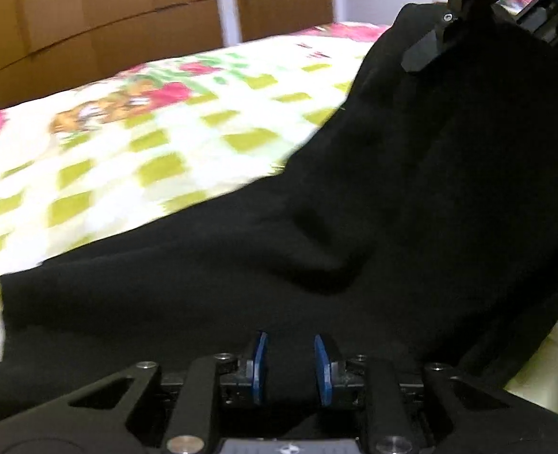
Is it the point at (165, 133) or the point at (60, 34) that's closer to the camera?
point at (165, 133)
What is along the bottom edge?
It is a black mechanical gripper with blue-edged parts.
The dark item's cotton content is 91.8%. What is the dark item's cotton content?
91.8% cotton
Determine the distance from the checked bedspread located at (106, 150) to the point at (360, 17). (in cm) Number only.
291.9
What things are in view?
A black cloth, a green and white checked fabric with pink flowers, brown panels behind it, and a black gripper.
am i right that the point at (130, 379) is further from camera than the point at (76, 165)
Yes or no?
No.
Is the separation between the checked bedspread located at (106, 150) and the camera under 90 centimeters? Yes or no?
Yes.
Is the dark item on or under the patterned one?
On
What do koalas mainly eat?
Koalas mainly eat eucalyptus leaves.
